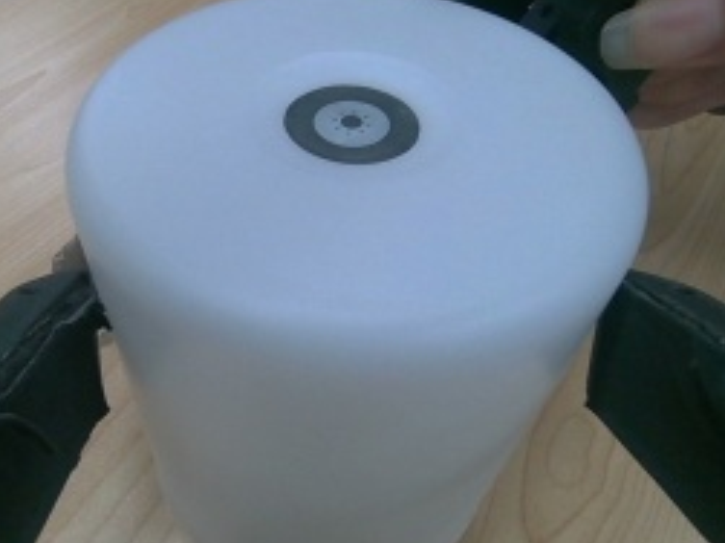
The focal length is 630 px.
point <264, 119> distance from lens	3.0 inches
farther from viewpoint the cylinder at <359, 281> vs point <21, 180>	point <21, 180>
depth at point <235, 463>	3.3 inches
